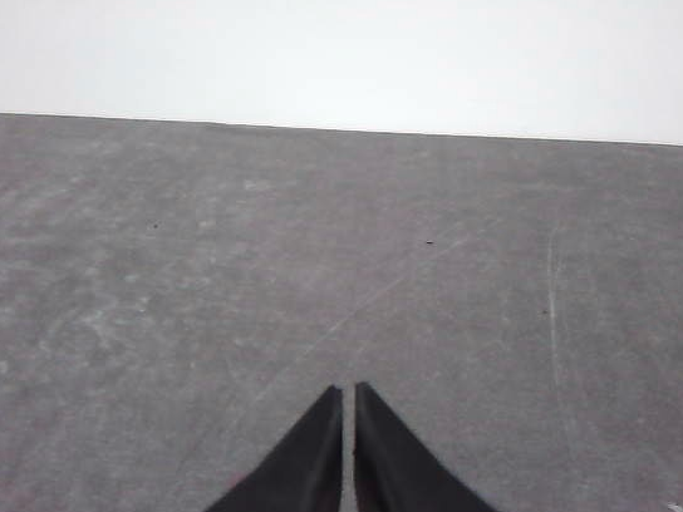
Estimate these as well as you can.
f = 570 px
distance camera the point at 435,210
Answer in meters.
Approximately 0.510 m
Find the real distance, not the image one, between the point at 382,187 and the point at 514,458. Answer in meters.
Approximately 0.332 m
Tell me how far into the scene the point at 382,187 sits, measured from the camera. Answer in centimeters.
Approximately 55.4 cm
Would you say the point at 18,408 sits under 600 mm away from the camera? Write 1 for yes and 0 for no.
1
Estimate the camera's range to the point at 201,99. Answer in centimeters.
Approximately 68.9 cm
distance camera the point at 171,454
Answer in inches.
Approximately 10.5 in
